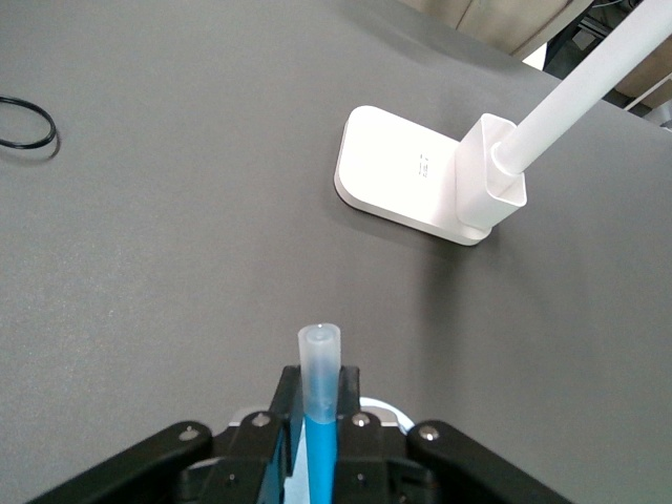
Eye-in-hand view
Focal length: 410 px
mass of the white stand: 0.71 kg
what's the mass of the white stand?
0.71 kg
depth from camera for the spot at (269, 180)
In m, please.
Approx. 0.358 m.
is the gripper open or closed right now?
It's closed around a blue pen-like object.
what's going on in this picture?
A black gripper holds a blue pen-like object with a translucent cap over a grey surface, with a white stand and part of a black cable nearby.
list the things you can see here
gripper, blue pen-like object with translucent cap, white stand, black cable, grey surface
